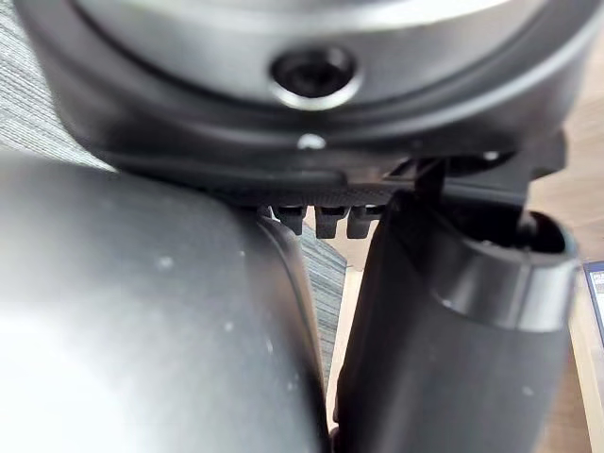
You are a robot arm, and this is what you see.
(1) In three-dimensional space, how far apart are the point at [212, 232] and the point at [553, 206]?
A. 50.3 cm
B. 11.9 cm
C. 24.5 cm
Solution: A
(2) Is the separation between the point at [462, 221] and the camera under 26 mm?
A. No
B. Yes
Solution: A
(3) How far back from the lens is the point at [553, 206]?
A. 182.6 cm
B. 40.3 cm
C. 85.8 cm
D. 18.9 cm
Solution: B
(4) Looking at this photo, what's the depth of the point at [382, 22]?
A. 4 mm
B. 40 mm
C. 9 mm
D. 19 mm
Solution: B
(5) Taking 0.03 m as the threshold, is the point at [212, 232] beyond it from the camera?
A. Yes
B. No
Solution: A
